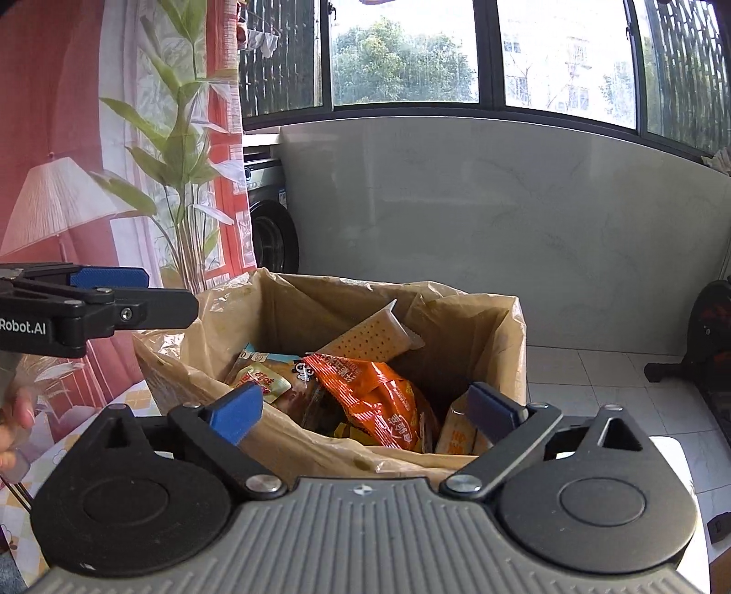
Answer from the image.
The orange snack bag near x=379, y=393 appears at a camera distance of 26.7 centimeters.
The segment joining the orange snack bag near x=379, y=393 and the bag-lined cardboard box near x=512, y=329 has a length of 11.8 centimeters.
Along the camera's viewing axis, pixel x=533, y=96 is 113.9 centimeters out.
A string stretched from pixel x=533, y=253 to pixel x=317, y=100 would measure 119.4 centimeters.
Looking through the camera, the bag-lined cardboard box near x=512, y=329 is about 25.4 centimeters away.
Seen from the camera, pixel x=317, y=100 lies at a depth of 139.8 centimeters.
